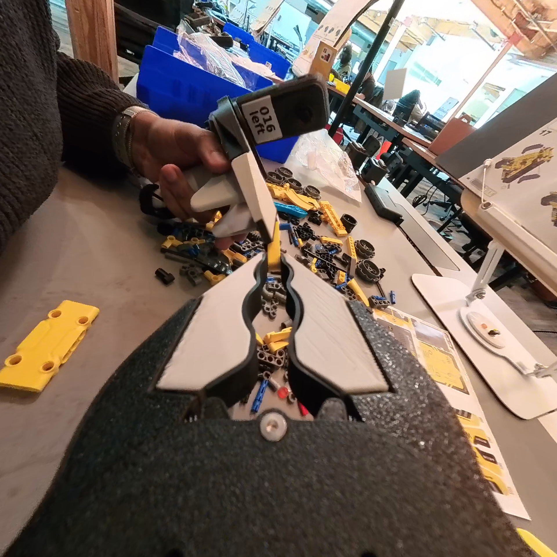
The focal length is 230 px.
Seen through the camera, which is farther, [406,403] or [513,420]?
[513,420]

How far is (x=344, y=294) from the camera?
293 mm

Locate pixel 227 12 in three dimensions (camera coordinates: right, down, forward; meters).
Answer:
(-0.810, -4.249, 3.739)

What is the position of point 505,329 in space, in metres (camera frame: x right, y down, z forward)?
(0.388, 0.087, 0.398)

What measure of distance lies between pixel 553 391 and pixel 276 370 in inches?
16.49

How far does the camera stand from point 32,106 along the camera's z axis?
15.1 cm

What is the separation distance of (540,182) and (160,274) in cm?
44.3

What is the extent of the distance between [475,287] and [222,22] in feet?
9.305

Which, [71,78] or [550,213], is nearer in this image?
[71,78]

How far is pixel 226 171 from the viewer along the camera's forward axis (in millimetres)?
182

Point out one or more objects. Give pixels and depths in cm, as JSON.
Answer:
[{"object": "white stand", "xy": [516, 234], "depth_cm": 26.6}, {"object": "yellow panel", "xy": [45, 346], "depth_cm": 14.2}, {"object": "grey table", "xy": [90, 241], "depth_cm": 21.0}]

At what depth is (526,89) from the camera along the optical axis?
465.5 centimetres

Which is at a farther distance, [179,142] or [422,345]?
[422,345]

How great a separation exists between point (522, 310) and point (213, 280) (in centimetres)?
349.4

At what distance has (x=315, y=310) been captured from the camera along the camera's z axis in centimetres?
9.1

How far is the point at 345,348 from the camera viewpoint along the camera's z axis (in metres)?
0.075

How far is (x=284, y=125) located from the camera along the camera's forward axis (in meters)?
0.234

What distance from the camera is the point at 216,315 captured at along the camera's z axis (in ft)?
0.290
